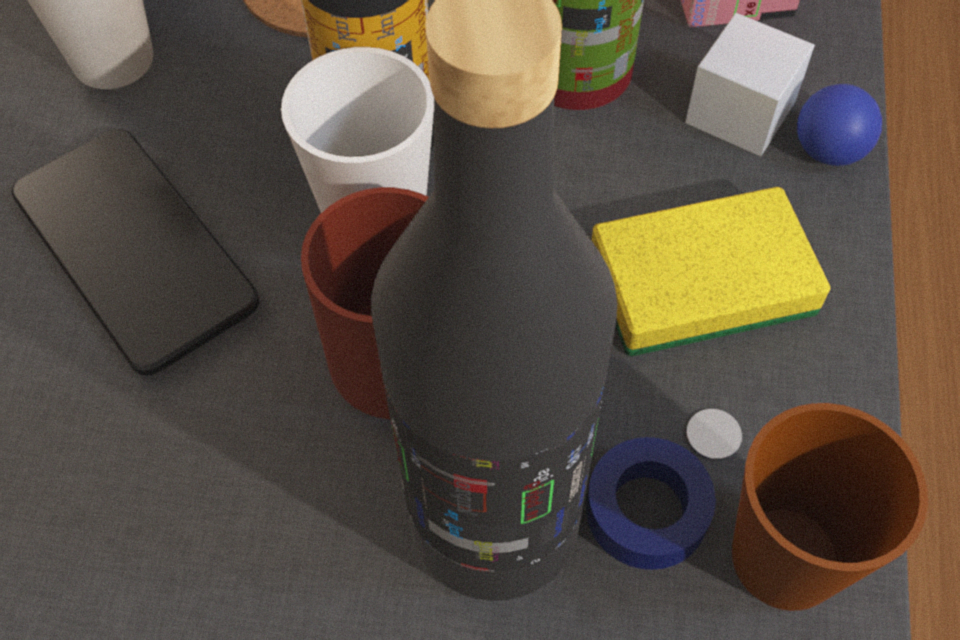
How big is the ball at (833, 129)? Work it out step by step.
True size ≈ 4.1 cm
Edge pixels: (809, 154), (869, 95)
Size in pixels = √((869 - 809)² + (154 - 95)²) = 84 px
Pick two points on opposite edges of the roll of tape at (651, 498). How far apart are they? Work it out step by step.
True size ≈ 5.8 cm
Edge pixels: (634, 566), (666, 440)
Size in pixels = √((666 - 634)² + (566 - 440)²) = 130 px
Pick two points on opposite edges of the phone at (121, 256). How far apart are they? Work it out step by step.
True size ≈ 7.1 cm
Edge pixels: (76, 288), (190, 208)
Size in pixels = √((190 - 76)² + (288 - 208)²) = 139 px
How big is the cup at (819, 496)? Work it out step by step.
True size ≈ 8.6 cm
Edge pixels: (732, 548), (907, 445)
Size in pixels = √((907 - 732)² + (548 - 445)²) = 203 px
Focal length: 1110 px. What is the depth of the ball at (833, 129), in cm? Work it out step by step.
Distance = focal length · true size / size in pixels = 1110 · 4.1 / 84 = 54.2 cm
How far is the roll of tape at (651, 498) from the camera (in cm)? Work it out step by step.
Distance = focal length · true size / size in pixels = 1110 · 5.8 / 130 = 49.5 cm
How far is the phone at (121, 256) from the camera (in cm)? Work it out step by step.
Distance = focal length · true size / size in pixels = 1110 · 7.1 / 139 = 56.7 cm
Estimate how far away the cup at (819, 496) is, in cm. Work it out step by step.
Distance = focal length · true size / size in pixels = 1110 · 8.6 / 203 = 47.0 cm
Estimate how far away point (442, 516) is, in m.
0.412
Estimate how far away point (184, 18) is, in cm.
66.9
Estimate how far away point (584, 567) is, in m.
0.492
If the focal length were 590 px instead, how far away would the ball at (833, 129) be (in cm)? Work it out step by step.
Distance = focal length · true size / size in pixels = 590 · 4.1 / 84 = 28.8 cm
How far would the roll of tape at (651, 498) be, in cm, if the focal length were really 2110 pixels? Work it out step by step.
Distance = focal length · true size / size in pixels = 2110 · 5.8 / 130 = 94.1 cm
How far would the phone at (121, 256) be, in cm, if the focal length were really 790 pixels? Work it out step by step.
Distance = focal length · true size / size in pixels = 790 · 7.1 / 139 = 40.4 cm
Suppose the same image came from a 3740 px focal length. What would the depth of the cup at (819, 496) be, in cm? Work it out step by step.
Distance = focal length · true size / size in pixels = 3740 · 8.6 / 203 = 158.4 cm
